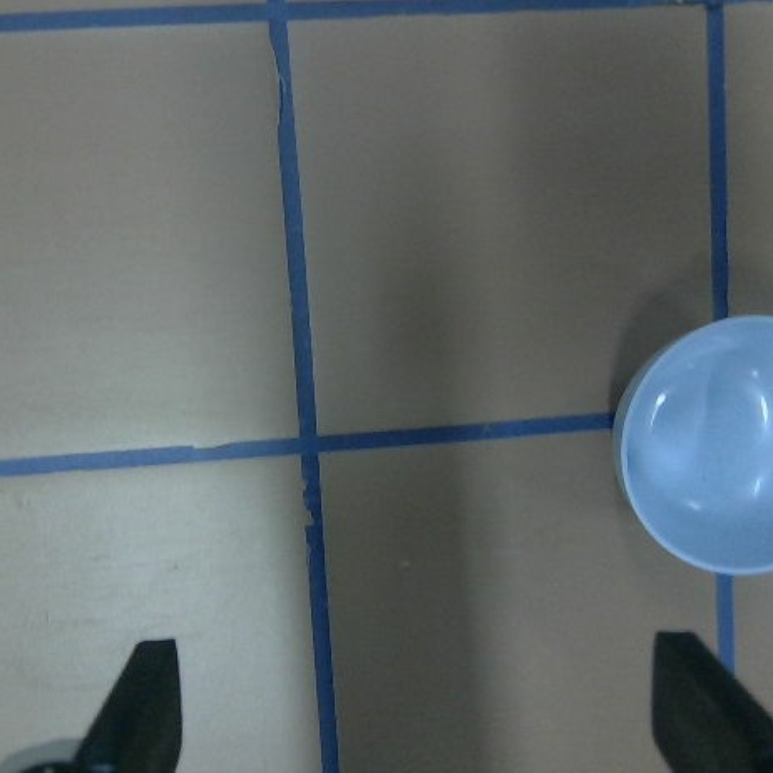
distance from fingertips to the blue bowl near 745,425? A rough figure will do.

36 cm.

